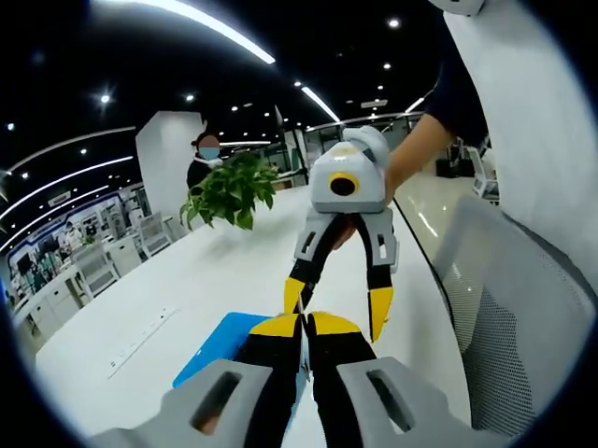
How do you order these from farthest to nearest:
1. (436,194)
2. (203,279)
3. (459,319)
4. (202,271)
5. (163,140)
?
1. (436,194)
2. (163,140)
3. (202,271)
4. (203,279)
5. (459,319)

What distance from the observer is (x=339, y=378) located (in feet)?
0.157

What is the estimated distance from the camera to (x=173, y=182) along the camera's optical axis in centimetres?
260.5

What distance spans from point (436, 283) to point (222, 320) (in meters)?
0.379

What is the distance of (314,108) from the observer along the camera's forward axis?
464.8 cm

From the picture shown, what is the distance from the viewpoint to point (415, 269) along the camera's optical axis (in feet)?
1.167

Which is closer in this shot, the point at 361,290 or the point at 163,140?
the point at 361,290

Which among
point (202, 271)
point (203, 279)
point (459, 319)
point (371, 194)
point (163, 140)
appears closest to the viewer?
point (371, 194)

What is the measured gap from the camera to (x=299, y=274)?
0.191 m

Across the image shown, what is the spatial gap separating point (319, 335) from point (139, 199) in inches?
247.98

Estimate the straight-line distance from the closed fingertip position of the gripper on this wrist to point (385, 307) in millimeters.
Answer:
74

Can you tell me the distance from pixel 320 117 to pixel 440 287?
5.840 meters

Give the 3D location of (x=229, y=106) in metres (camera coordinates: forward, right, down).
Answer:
(3.479, -1.584, -2.535)

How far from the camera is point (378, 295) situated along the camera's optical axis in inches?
6.04

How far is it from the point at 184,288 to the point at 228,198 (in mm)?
328

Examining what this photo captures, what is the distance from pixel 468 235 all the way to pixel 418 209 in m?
2.949

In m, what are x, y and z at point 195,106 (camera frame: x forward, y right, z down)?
(2.933, -2.101, -2.310)

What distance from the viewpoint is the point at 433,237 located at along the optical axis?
1.910m

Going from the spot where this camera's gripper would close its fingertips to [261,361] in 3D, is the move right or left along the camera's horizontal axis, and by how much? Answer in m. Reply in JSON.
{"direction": "left", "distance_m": 0.019}

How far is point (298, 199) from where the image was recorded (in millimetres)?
1312

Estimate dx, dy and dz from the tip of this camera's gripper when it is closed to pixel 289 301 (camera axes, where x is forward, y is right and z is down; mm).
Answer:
(63, -17, 14)

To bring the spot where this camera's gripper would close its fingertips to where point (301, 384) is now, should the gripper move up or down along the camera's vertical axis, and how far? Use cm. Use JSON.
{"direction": "down", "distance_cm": 14.5}

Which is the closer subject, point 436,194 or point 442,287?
point 442,287

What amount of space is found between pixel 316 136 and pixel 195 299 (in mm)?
5994

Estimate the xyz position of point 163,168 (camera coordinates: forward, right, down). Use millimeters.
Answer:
(2545, -2297, -924)

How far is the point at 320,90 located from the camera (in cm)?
377.0

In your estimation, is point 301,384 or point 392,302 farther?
point 392,302
